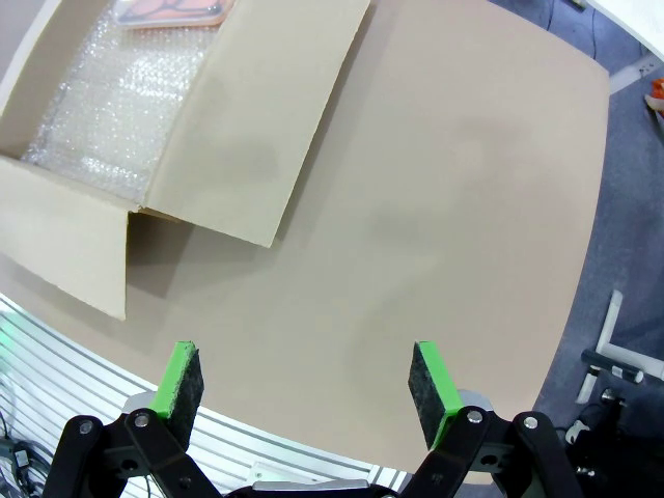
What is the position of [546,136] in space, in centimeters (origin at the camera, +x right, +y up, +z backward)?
(25.9, 14.5, -38.9)

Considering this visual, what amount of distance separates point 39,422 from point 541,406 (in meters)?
1.610

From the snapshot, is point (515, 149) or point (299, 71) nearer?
point (299, 71)

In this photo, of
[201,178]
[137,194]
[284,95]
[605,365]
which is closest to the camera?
[201,178]

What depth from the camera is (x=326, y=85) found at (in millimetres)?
353

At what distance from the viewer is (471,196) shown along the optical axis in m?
0.388

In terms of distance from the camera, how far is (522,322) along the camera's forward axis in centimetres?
38.8

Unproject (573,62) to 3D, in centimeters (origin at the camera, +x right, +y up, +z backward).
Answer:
(33.0, 26.5, -39.2)

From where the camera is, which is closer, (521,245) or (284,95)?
(284,95)

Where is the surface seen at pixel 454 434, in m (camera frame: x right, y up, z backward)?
(0.033, -0.048, -0.090)

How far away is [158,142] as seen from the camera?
1.223ft

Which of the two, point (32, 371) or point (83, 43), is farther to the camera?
point (32, 371)

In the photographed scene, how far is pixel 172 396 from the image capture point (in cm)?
10.3

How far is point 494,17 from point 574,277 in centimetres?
34.8

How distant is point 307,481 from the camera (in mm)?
534

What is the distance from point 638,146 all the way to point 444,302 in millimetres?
1661

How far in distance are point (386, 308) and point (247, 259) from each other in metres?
0.153

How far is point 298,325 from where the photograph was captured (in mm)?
386

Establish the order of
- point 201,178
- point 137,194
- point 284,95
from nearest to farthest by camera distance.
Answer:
point 201,178 → point 284,95 → point 137,194

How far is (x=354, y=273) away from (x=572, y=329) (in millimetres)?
1298

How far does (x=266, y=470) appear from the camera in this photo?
53.3cm

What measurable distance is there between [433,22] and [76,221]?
1.478ft

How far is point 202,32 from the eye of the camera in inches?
14.66
